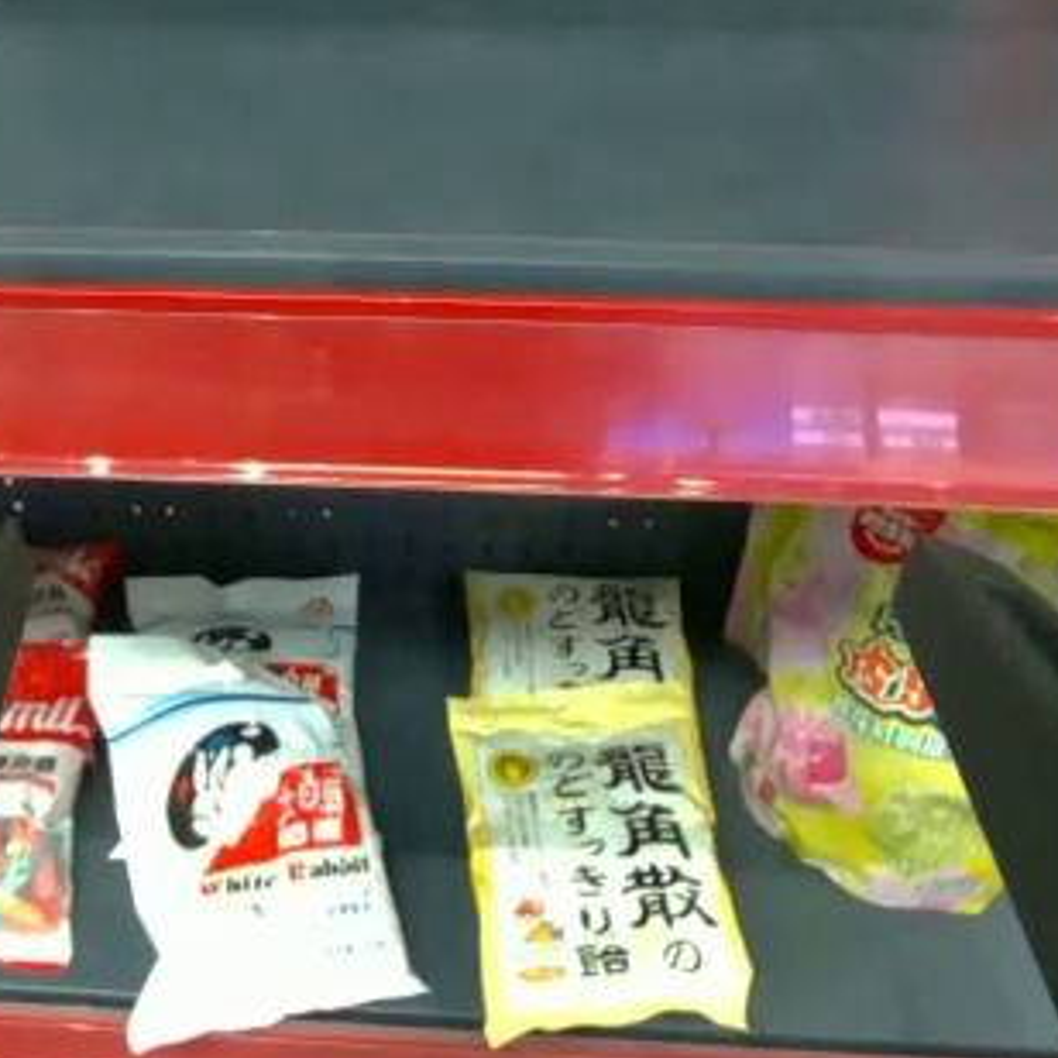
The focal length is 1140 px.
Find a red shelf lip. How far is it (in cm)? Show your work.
Position in the image: (389, 376)
Edges: (385, 484), (390, 298)
Span in pixels = √((390 − 385)² + (484 − 298)²) = 186 px
Real span ≈ 3.4 cm
Distance from the camera = focal length × real span ÷ span in pixels = 1140 × 3.4 ÷ 186 = 20.8 cm
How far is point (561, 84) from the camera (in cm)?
24.3
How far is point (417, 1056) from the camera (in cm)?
44.8
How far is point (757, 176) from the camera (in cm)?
21.9
